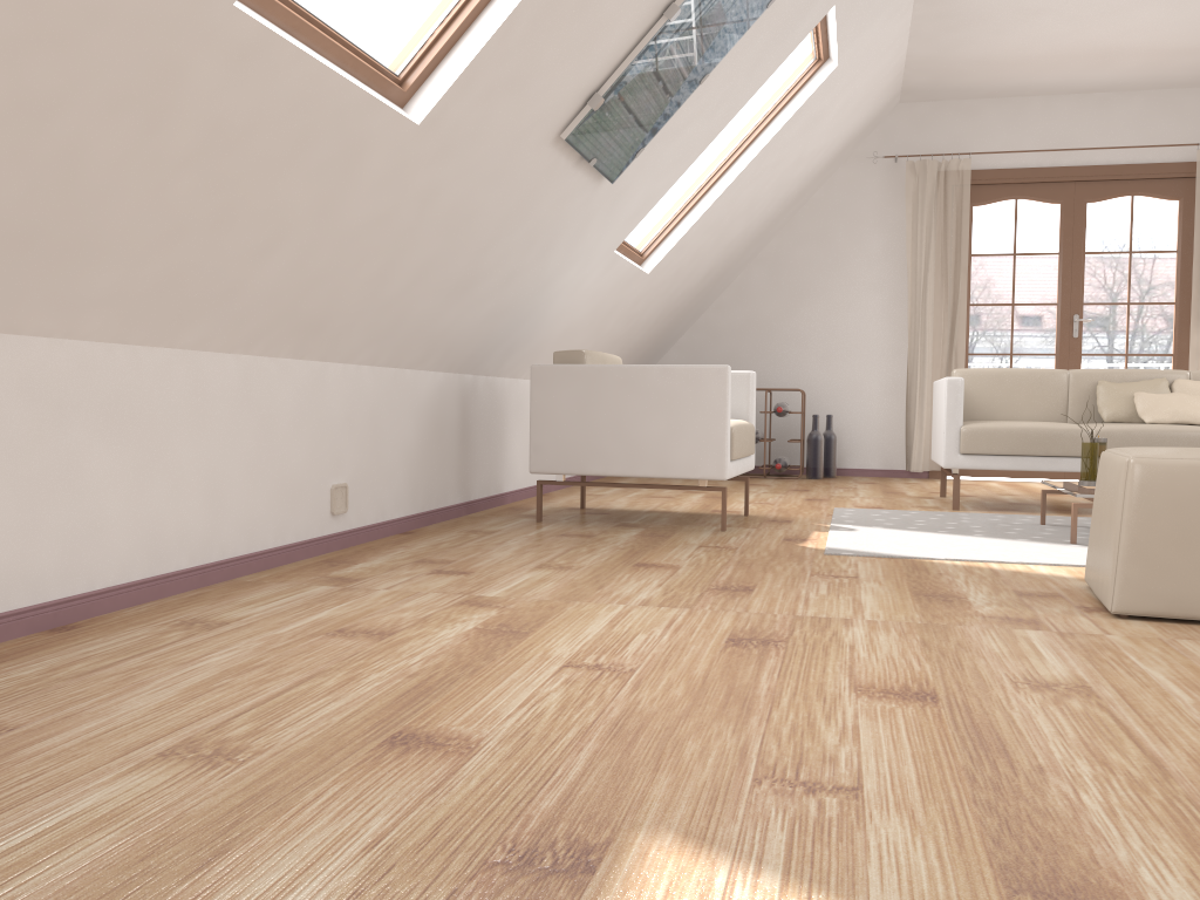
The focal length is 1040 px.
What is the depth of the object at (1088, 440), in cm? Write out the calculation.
Endpoints: (1081, 415), (1094, 485)
Actual size ~ 27.6 cm
Apparent size = sqrt((1094 - 1081)**2 + (485 - 415)**2) = 71 px
Depth = focal length * actual size / apparent size = 1040 * 27.6 / 71 = 404.3 cm
